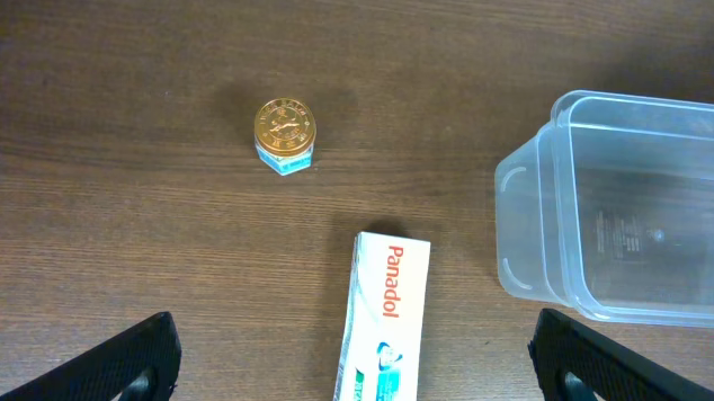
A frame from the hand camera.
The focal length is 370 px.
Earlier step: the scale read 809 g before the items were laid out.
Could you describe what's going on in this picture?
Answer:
A few things sit on a brown wood-grain surface: a small jar with a gold lid, a white Panadol box and an empty see-through plastic tub. Two black gripper tips show at the bottom corners of the view.
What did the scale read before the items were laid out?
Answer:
809 g
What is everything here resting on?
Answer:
A brown wood-grain surface.
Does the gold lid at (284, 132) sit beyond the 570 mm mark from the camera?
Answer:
nope
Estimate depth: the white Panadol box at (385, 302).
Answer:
241 mm
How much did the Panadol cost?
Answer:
Can't tell from the photo.
